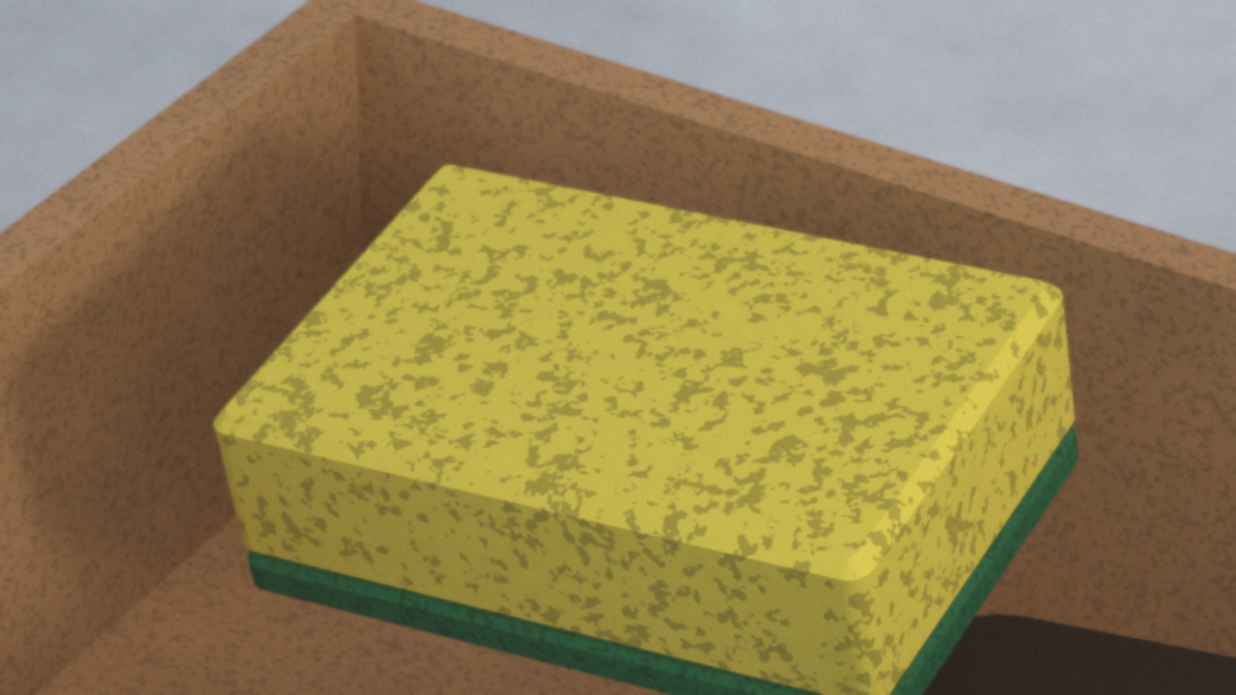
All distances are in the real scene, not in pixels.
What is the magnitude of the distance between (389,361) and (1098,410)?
0.366 ft

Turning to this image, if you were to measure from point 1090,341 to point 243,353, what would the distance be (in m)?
0.132

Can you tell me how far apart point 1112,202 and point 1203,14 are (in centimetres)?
7.1

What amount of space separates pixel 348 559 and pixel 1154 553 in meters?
0.128

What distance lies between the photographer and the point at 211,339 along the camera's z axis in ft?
2.107

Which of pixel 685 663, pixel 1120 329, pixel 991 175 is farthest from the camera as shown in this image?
pixel 991 175

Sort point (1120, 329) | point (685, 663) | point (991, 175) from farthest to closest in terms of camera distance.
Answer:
point (991, 175), point (1120, 329), point (685, 663)

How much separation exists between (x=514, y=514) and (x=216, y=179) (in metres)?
0.110

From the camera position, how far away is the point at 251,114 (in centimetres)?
63.3

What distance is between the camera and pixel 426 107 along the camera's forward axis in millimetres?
653

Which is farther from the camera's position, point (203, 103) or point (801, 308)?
point (203, 103)

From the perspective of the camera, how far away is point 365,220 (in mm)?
671

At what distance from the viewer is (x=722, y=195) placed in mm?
631

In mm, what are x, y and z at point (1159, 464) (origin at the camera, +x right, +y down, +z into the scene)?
(78, 17, 613)

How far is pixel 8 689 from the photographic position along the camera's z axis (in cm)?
62.1

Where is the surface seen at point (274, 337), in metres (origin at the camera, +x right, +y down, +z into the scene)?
(-0.053, -0.002, 0.659)

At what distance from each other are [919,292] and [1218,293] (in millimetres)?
55

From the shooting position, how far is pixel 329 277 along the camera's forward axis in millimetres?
669

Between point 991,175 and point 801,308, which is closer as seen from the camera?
point 801,308

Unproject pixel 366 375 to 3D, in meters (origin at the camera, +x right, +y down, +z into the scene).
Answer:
(-0.033, 0.004, 0.562)

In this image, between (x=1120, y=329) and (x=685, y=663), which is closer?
(x=685, y=663)

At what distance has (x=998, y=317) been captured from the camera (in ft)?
1.814

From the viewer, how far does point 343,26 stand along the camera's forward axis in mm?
649
